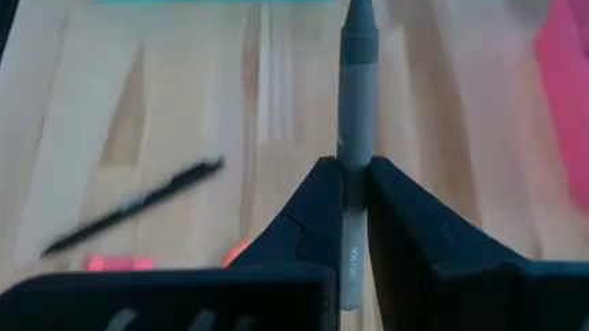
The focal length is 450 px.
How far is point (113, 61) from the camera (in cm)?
39.0
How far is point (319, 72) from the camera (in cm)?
39.3
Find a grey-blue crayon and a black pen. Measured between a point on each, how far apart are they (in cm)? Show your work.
Grey-blue crayon: at (359, 36), depth ≈ 9.5 cm
Black pen: at (206, 168), depth ≈ 35.1 cm
Gap across the image ≈ 11.6 cm
Depth gap = 35.1 − 9.5 = 25.6 cm
Straight-line distance = √(gap across the image² + depth gap²) = √(11.6² + 25.6²) = 28.1 cm
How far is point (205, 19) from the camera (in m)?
0.41
